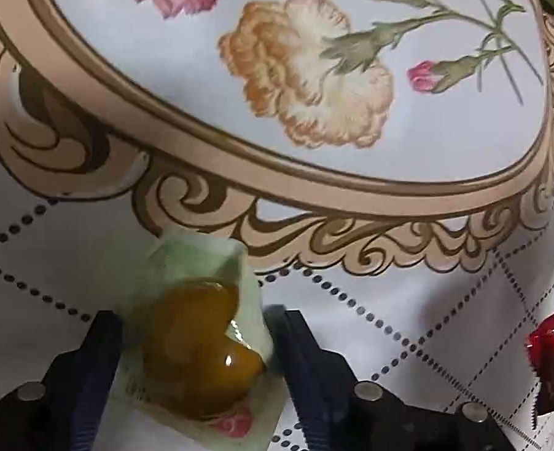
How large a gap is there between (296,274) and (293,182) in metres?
0.032

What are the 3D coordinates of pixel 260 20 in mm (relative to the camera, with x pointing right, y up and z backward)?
(-3, 65, -109)

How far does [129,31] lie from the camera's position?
0.319 feet

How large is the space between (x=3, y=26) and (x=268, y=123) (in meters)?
0.091

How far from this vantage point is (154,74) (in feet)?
0.338

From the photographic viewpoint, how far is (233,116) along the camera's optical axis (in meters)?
0.114

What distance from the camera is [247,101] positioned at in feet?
0.375

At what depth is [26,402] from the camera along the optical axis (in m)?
0.055

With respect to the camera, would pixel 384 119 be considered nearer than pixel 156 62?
No

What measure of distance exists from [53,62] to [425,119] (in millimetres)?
132

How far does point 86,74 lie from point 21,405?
9.2cm

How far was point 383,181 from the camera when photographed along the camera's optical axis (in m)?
0.136

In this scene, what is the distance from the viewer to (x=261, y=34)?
110 mm

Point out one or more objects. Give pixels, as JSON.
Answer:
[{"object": "green-wrapped amber jelly", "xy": [201, 350]}]

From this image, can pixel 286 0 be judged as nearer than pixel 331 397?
No

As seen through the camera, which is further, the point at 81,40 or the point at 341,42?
the point at 341,42

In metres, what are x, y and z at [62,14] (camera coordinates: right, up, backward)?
(-0.061, 0.065, -0.087)

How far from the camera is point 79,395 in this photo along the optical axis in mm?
62
